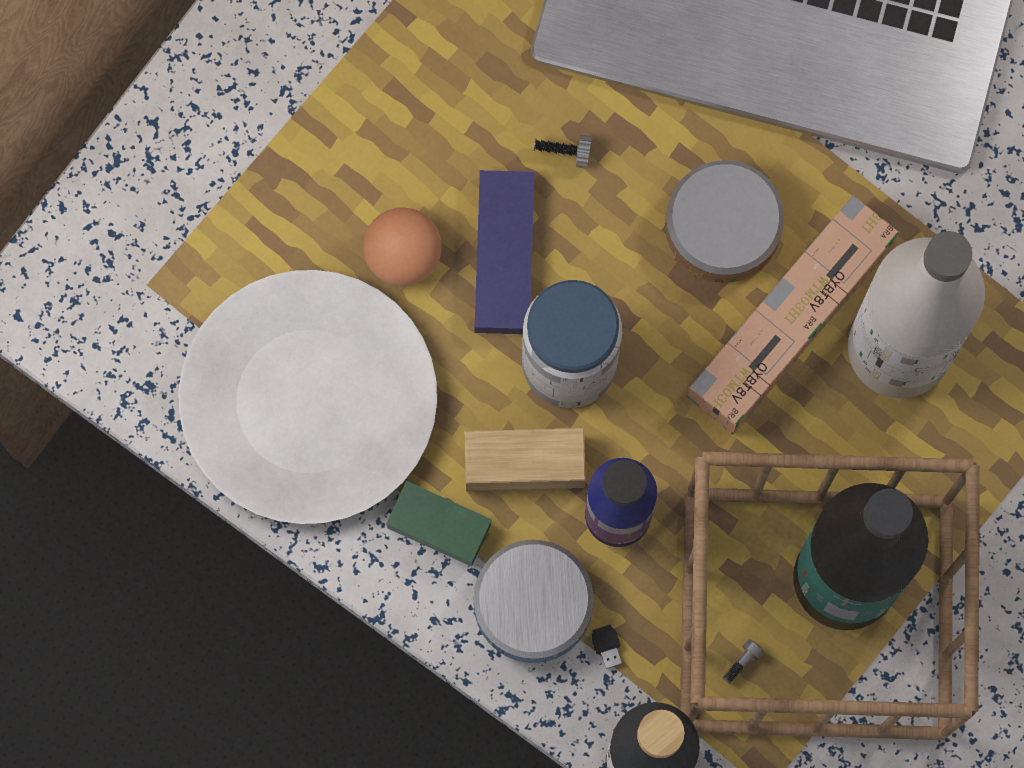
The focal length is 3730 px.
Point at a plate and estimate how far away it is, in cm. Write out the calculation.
Pixel: (307, 396)
Endpoints: (179, 397), (436, 397)
Size in the image = 436 - 179 = 257 px
True size ≈ 18.5 cm
Depth = focal length × true size / size in the image = 3730 × 18.5 / 257 = 268.5 cm
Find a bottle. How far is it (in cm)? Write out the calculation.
Pixel: (653, 739)
Endpoints: (612, 735), (697, 735)
Size in the image = 697 - 612 = 85 px
True size ≈ 5.7 cm
Depth = focal length × true size / size in the image = 3730 × 5.7 / 85 = 250.1 cm
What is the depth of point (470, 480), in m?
2.652
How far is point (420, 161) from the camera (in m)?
2.732
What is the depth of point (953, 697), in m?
2.659
